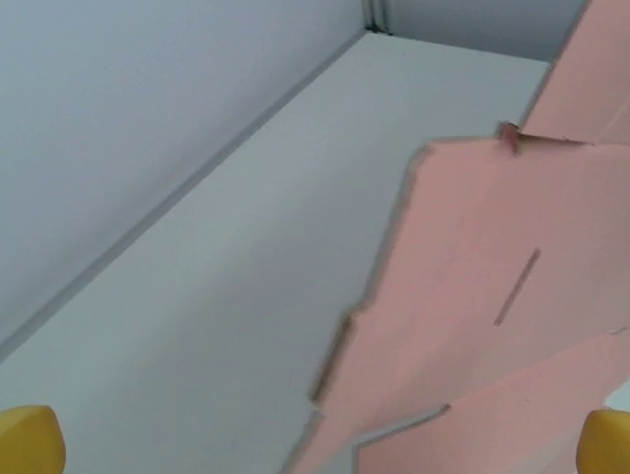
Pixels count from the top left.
lens-to-surface at x=73, y=176 distance: 58.1 centimetres
camera depth of the surface at x=249, y=184: 66.4 centimetres
3D distance between the surface at x=349, y=192 and the surface at x=73, y=176: 31.6 centimetres
direct distance the surface at x=206, y=469–the surface at x=57, y=227: 33.2 centimetres
